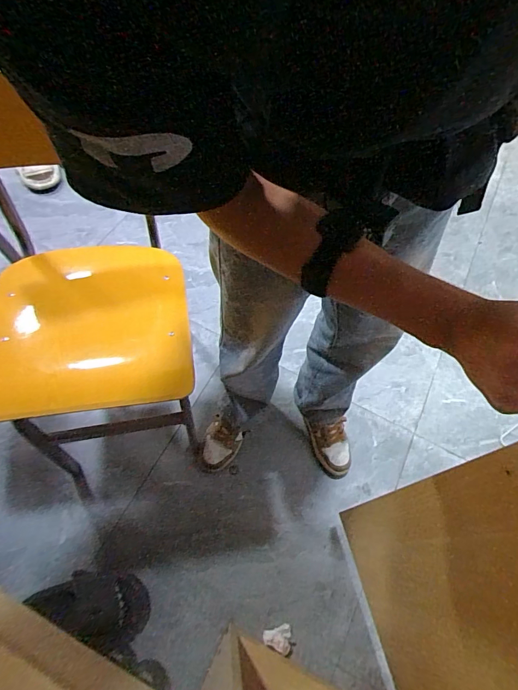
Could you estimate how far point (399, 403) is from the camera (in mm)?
1155

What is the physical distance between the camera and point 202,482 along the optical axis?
104.3 cm

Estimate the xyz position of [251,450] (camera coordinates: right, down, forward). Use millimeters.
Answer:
(-22, 290, 1095)

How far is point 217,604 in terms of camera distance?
90.4 centimetres

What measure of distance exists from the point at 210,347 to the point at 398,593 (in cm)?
78.6

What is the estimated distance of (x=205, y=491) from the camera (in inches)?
40.74

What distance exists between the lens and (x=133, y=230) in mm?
1373

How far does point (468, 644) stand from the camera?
0.51 m

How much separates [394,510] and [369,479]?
1.472 feet

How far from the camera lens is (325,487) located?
1049 millimetres

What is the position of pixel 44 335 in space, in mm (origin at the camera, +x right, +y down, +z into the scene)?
(-407, -17, 757)

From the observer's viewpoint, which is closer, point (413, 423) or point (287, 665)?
point (287, 665)

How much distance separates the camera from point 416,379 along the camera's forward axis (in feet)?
3.94

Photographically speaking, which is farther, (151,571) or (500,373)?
(151,571)

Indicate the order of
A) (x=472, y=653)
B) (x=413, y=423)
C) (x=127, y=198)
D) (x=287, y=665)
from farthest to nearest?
1. (x=413, y=423)
2. (x=287, y=665)
3. (x=472, y=653)
4. (x=127, y=198)

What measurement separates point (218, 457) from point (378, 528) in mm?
442

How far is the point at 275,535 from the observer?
0.99 meters

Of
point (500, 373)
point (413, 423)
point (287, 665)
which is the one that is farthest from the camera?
point (413, 423)

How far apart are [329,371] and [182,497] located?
501 mm

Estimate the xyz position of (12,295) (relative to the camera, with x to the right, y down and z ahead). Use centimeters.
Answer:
(-50.5, -10.3, 81.9)

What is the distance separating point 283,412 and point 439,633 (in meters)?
0.63

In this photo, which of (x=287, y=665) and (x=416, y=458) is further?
(x=416, y=458)

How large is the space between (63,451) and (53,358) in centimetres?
38.9
